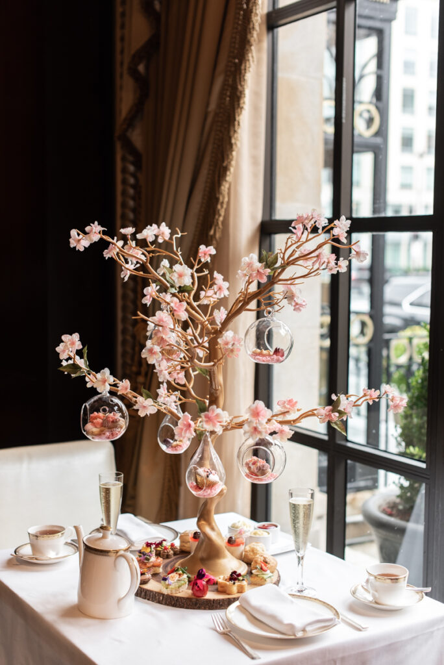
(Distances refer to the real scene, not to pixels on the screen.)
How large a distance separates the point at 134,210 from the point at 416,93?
1.24 m

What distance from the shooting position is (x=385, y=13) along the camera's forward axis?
7.62 feet

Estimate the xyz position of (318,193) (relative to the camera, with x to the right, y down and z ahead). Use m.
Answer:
(0.36, -0.51, 2.80)

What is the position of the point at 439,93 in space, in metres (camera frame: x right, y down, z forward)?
(0.57, -0.63, 2.01)

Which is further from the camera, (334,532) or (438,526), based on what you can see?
(334,532)

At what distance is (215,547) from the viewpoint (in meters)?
1.64

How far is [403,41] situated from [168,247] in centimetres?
108

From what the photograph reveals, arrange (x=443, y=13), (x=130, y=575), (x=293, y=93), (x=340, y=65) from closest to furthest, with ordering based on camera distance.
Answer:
(x=130, y=575)
(x=443, y=13)
(x=340, y=65)
(x=293, y=93)

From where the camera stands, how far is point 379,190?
2.49m

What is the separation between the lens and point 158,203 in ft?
9.66

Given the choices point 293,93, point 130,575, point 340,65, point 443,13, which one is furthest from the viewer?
point 293,93

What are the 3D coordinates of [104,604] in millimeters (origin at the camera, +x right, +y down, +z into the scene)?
(-221, 510, 1429)

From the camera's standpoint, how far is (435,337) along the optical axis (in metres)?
2.03

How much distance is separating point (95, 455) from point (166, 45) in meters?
1.61

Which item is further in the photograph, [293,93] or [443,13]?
[293,93]

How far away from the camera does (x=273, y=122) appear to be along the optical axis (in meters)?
2.75

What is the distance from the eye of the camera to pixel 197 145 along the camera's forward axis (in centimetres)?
268

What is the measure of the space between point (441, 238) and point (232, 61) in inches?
37.7

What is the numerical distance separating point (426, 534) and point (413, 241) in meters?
1.01

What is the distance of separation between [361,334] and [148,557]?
1362 millimetres

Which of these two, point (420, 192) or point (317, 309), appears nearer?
point (420, 192)

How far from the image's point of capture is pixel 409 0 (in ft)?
7.41

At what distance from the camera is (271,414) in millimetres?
1395
